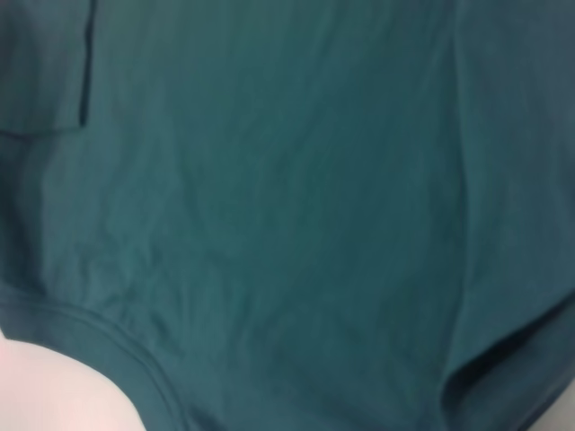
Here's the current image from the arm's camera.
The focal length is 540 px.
1. I'd like the distance from the camera to the shirt @ (270, 225).
10.2 inches.
2. Can you see whether pixel (83, 294) or pixel (278, 262) is farther from the camera?
Pixel (83, 294).
3. How far is pixel (446, 351) away from the shirt @ (270, 225)?
3.9 inches.
4. Estimate the distance from the camera to pixel (374, 62).
9.6 inches.
5. At what distance from the camera does pixel (446, 351) appear?
8.0 inches.
6. From this vantage point, how far off is pixel (184, 27)?
12.5 inches.
7. What's the range from the camera to pixel (324, 224)?
9.6 inches.
